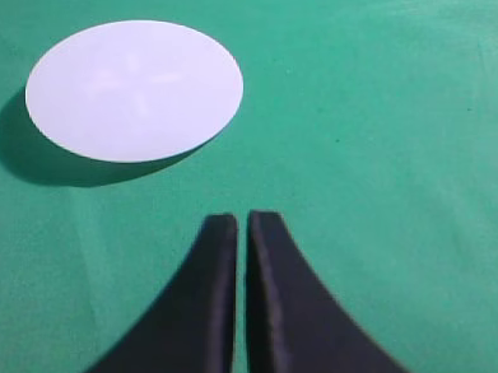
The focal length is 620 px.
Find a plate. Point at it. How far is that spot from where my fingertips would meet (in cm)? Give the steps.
Where the fingertips would meet: pixel (245, 260), depth ≈ 12.0 cm
Plate: pixel (134, 89), depth ≈ 34.3 cm
Forward = object depth - fingertip depth = 34.3 - 12.0 = 22.3 cm
Right of the fingertips ≈ -5.7 cm
Down from the fingertips ≈ -3.5 cm
Total distance = sqrt(forward^2 + right^2 + down^2) = sqrt(22.3^2 + (-5.7)^2 + (-3.5)^2) = 23.3 cm
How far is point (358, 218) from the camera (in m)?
0.271
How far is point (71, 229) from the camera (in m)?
0.282
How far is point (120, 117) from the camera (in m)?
0.326
